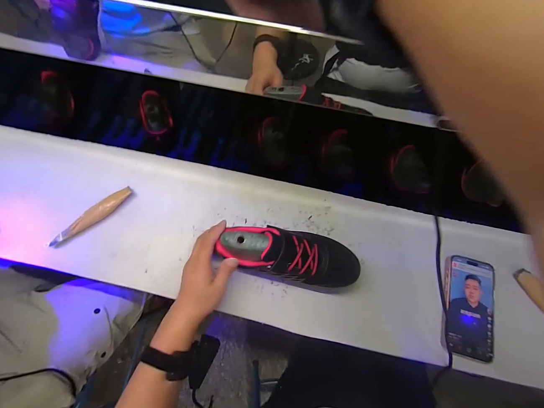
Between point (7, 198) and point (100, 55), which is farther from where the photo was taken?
point (100, 55)

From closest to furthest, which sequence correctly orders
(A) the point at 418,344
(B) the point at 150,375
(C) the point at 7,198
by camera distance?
1. (B) the point at 150,375
2. (A) the point at 418,344
3. (C) the point at 7,198

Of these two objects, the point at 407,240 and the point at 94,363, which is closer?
the point at 407,240

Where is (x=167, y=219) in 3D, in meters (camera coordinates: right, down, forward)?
(-0.205, 0.031, 0.471)

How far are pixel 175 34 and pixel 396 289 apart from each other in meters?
0.93

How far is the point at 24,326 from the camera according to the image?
0.52 metres

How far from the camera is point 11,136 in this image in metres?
0.53

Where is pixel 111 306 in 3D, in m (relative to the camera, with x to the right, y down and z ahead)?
(-0.393, 0.251, 0.587)

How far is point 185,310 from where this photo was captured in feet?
1.18

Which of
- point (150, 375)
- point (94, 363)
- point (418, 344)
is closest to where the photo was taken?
point (150, 375)

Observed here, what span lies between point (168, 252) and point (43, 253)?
0.763 ft

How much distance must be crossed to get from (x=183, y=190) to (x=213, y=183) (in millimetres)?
62

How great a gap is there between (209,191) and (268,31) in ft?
1.30

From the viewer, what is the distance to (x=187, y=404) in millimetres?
1022

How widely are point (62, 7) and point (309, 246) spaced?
724 millimetres

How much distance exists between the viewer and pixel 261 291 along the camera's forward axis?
43.4 cm

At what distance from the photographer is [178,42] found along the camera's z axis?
76.4 cm

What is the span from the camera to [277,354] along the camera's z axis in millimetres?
1124

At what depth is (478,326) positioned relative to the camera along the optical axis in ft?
1.36

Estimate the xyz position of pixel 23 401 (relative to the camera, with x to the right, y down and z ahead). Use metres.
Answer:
(-0.491, 0.392, 0.475)

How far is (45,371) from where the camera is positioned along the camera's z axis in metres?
0.50

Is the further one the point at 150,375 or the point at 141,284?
the point at 141,284

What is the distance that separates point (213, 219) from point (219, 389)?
38.49 inches
